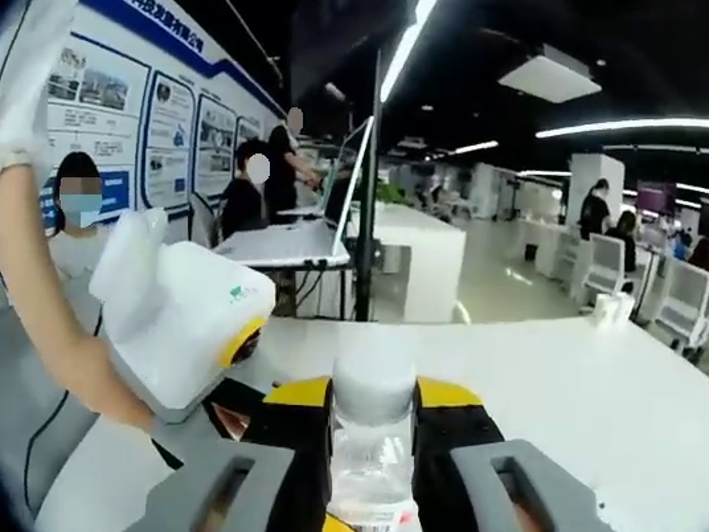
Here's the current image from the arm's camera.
What distance is there between the spot at pixel <541, 376> and the spot at pixel <524, 269>, in m?

approx. 4.06 meters

In three-dimensional space, how far apart are the spot at pixel <278, 396> and the spot at pixel <453, 293>, in m?

approx. 2.05 meters

How far back from the lens is the spot at pixel <217, 187>, in m?

approx. 2.76 meters

closer one? the spot at pixel <278, 396> / the spot at pixel <524, 269>

the spot at pixel <278, 396>

